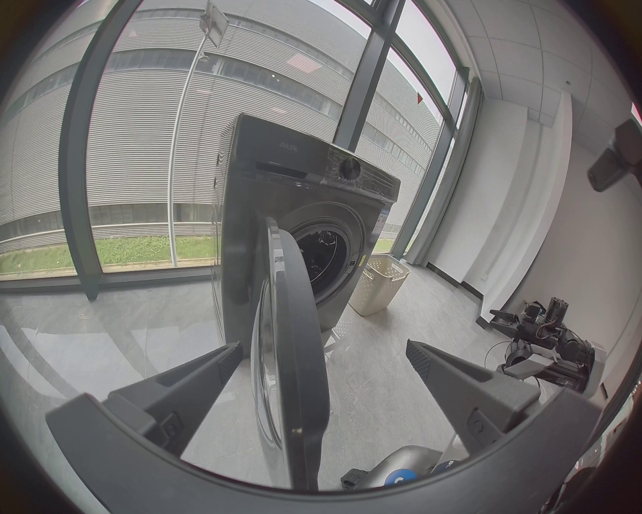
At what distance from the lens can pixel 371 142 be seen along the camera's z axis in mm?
1088

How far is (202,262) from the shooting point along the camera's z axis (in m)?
0.96

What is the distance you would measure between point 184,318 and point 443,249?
2.91 meters

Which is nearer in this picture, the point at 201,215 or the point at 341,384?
the point at 341,384

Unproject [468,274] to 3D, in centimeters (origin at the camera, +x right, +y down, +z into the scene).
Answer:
(224.4, 27.1, 213.6)

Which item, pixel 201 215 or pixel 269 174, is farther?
pixel 201 215

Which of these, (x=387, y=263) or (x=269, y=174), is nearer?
(x=269, y=174)

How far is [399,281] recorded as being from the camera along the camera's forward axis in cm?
110.4

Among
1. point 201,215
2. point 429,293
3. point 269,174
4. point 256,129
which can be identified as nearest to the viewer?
point 256,129

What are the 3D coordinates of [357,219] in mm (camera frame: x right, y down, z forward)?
(122, -121, 562)

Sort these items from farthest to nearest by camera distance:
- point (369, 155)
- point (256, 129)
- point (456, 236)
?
1. point (456, 236)
2. point (369, 155)
3. point (256, 129)

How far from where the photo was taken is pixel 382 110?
98.5cm

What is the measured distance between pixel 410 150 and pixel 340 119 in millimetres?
863

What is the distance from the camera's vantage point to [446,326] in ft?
4.12

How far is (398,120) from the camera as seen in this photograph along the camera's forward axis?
3.656 ft

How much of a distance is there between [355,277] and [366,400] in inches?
22.02

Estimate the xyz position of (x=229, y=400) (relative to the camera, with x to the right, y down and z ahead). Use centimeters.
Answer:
(-32.9, 52.4, 47.1)

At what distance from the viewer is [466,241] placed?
1963mm

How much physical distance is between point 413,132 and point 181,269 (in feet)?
7.09

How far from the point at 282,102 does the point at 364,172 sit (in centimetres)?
71.6

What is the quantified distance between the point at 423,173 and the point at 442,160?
42.2 centimetres

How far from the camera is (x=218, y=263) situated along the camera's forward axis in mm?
389

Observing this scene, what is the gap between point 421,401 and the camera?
2.065ft
